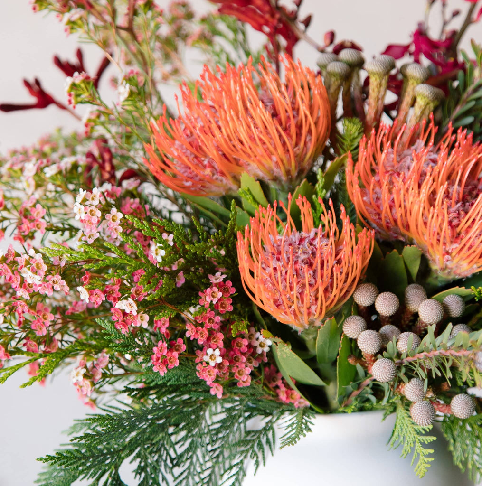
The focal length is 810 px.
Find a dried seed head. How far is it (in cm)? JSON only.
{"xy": [415, 72], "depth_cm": 51.2}
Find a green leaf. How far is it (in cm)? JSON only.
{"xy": [344, 366], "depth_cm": 47.5}
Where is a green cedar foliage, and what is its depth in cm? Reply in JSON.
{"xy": [412, 440], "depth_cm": 46.5}
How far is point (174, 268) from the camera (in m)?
0.492
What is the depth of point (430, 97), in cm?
50.7
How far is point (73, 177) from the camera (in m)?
0.592
